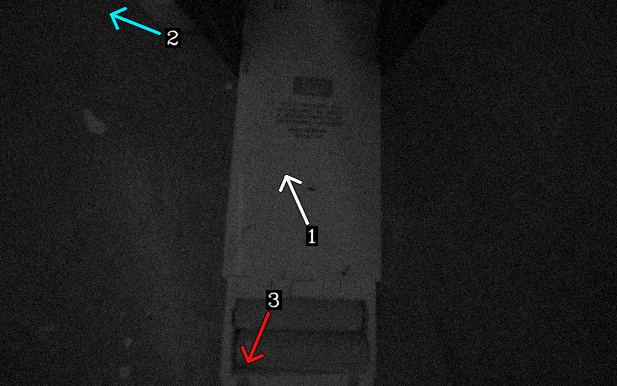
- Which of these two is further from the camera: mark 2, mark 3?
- mark 2
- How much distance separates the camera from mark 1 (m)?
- 0.075 meters
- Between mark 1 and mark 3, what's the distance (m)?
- 0.057 meters
